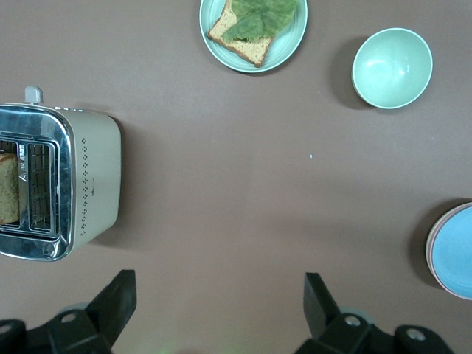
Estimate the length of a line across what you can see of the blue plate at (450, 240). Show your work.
Real span ~ 15.9 cm
Edges: (449, 212), (449, 290)
Span in pixels = 290 - 212 = 78 px
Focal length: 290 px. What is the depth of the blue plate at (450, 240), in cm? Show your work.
Depth = focal length * real span / span in pixels = 290 * 15.9 / 78 = 59.1 cm
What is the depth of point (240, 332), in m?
0.653
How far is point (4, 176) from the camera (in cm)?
43.6
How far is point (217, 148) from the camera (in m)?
0.591
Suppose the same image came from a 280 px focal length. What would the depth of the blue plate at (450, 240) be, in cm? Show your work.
Depth = focal length * real span / span in pixels = 280 * 15.9 / 78 = 57.1 cm
